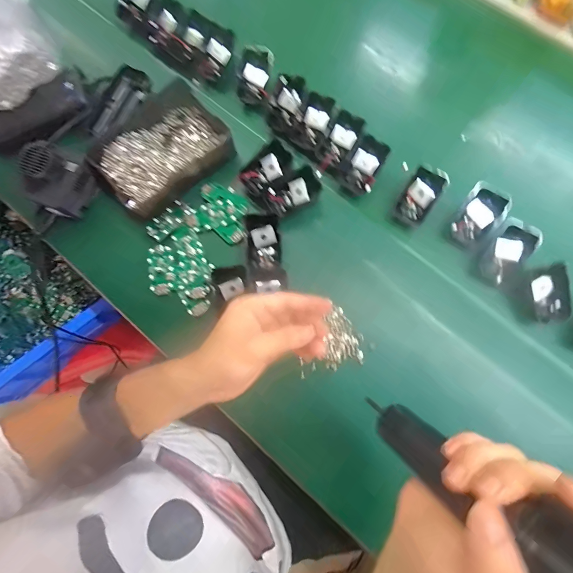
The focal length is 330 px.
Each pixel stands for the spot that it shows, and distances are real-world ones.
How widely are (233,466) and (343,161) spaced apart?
40.9cm

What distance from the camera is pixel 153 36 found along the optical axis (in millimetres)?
471

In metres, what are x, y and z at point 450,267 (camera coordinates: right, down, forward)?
(0.216, -0.025, 0.434)

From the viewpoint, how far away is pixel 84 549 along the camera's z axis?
234 mm

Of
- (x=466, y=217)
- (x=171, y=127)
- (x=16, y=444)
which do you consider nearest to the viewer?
(x=16, y=444)

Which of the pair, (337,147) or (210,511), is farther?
(337,147)

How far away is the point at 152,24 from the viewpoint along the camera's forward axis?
0.449 metres

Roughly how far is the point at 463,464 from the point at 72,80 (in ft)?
2.041

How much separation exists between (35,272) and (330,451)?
636 millimetres

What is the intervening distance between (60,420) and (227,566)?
0.202 meters

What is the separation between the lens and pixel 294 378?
0.392m

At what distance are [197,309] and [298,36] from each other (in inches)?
33.59

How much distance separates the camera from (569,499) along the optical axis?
159 mm

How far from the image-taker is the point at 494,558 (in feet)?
0.507

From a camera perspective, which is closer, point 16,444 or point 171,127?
point 16,444

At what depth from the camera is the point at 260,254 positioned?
1.371ft

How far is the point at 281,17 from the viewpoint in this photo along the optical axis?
0.865 metres

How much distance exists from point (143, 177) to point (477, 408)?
48.8 cm

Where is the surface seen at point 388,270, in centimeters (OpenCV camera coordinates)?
(14.1, -2.3, 45.6)

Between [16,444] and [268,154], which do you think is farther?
[268,154]

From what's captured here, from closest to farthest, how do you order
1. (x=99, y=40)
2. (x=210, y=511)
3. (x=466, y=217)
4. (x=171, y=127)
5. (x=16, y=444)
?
(x=16, y=444)
(x=210, y=511)
(x=466, y=217)
(x=171, y=127)
(x=99, y=40)

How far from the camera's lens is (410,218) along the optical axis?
0.429m

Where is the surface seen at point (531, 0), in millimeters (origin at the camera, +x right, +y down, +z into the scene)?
(362, -423, 488)
